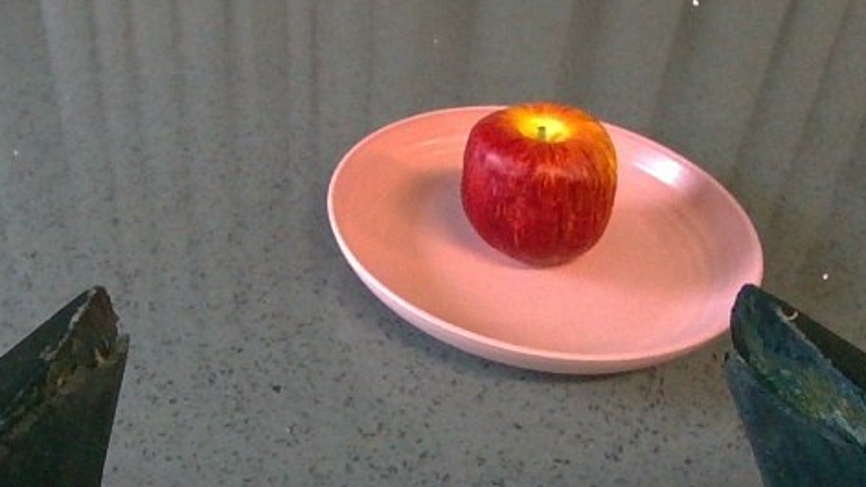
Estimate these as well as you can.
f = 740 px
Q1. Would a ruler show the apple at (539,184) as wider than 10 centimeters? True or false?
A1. false

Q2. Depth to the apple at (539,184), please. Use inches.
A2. I'd say 11.9 inches.

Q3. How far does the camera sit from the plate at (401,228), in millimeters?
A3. That's 361 millimeters.

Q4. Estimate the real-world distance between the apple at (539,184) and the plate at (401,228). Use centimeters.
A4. Best guess: 8.3 centimeters.

